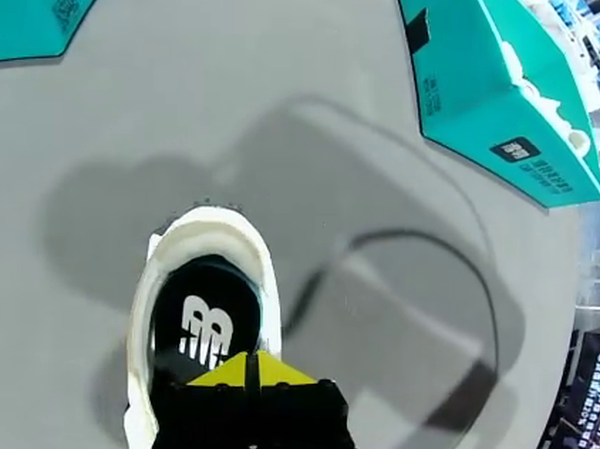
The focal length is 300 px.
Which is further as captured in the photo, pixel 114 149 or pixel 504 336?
pixel 504 336

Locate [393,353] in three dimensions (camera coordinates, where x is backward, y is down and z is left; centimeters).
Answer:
(-27.4, 12.6, -9.7)

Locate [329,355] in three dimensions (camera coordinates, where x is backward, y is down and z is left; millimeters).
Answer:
(-250, 116, -29)

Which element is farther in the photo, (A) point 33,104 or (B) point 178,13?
(B) point 178,13

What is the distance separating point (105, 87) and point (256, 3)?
0.192 m

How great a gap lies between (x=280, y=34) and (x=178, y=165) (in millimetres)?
183

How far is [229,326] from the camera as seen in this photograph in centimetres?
14.6

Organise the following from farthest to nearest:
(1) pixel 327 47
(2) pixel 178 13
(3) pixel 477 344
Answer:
(3) pixel 477 344 → (1) pixel 327 47 → (2) pixel 178 13

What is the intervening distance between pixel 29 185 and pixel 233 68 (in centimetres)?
21.5

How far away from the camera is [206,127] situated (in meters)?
0.239

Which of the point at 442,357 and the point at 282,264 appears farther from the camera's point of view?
the point at 442,357

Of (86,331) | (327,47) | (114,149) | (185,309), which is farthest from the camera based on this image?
(327,47)

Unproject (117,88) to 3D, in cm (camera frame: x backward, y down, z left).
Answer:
(-21.5, -12.7, 15.7)

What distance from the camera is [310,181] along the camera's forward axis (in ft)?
0.867

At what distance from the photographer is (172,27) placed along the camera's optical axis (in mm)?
239

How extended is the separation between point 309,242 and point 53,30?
1.039 feet

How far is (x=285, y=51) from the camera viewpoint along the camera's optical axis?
276mm

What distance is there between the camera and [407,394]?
0.276 meters

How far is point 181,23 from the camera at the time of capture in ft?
0.798

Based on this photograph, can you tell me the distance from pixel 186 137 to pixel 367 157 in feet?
0.557

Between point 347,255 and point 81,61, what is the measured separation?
1.041 ft

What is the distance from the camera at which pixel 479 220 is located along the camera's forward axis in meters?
0.342

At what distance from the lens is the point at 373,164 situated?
0.952 feet
